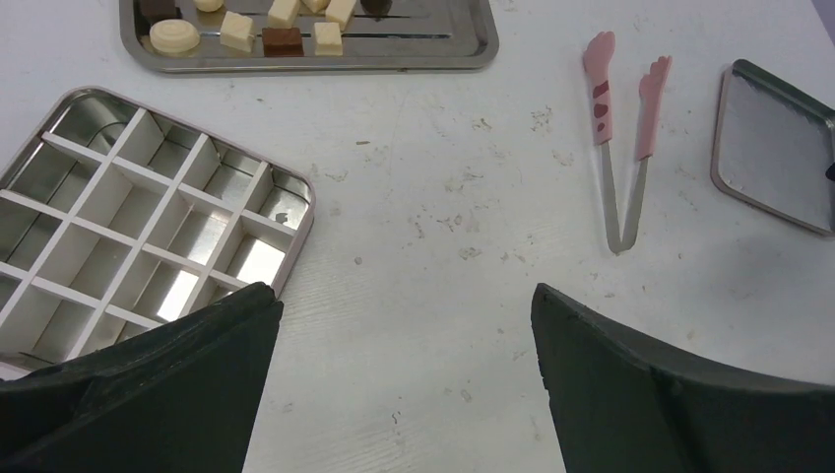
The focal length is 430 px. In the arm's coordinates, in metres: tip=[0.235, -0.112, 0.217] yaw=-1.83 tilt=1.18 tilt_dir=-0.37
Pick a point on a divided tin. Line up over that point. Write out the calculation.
Divided tin: pixel (307, 212)
Spot straight below the gripper: (344, 332)
Error right in the image ~ -0.036 m
Error up in the image ~ 0.081 m
Image right, in the arm's axes = (cos(yaw), sin(yaw)) = (cos(-1.83), sin(-1.83)) = (-0.256, -0.967)
Image up, in the arm's axes = (-sin(yaw), cos(yaw)) = (0.967, -0.256)
Move = error right * image right + error up * image up = -0.036 * (-0.256, -0.967) + 0.081 * (0.967, -0.256) = (0.088, 0.014) m
New position = tip + move = (0.235, -0.112) + (0.088, 0.014) = (0.323, -0.098) m
Distance to move = sqrt(0.088**2 + 0.014**2) = 0.089 m
Lined up already (within 0.02 m)? 0.089 >= 0.02, so no
